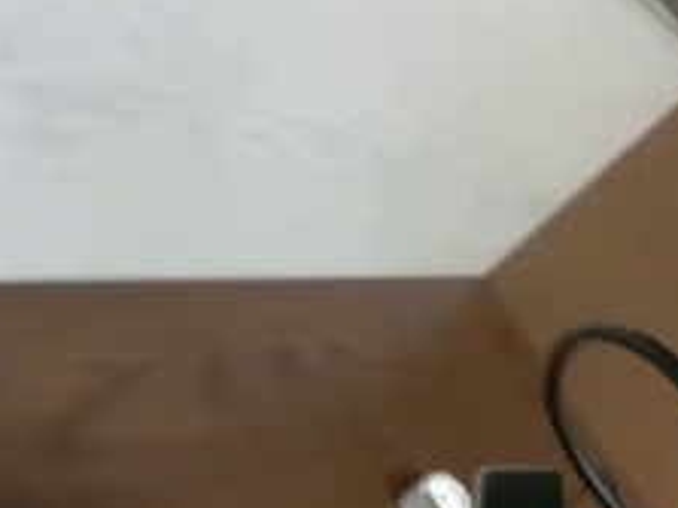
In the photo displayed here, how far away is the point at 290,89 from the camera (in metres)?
0.62

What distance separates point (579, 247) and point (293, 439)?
53.4 cm

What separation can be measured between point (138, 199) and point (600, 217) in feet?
2.08

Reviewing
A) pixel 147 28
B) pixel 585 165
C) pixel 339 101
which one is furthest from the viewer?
pixel 585 165

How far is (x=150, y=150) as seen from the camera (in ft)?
1.96

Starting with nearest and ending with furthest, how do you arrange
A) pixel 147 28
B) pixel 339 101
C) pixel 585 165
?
pixel 147 28
pixel 339 101
pixel 585 165

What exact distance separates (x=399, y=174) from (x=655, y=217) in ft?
1.28

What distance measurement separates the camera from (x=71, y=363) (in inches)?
24.28

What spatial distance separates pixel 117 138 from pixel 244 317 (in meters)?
0.24

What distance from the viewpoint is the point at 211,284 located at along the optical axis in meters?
0.78

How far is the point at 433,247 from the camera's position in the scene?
1020 mm

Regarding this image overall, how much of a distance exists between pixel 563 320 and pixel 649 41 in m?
0.38

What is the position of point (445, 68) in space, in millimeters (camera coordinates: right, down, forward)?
(77, -129, 706)

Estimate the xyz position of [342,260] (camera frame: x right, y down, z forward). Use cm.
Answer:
(0.7, 0.6, 90.3)

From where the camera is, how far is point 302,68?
61.1cm

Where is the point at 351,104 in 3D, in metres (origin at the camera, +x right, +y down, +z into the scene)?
(0.012, -0.098, 0.678)

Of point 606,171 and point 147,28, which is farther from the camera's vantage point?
point 606,171

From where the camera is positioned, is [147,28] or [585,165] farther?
[585,165]

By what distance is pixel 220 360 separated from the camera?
0.72 m

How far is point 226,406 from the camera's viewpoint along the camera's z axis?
687mm

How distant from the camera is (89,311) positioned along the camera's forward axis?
26.03 inches

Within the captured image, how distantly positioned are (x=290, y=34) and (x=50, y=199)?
0.16 m
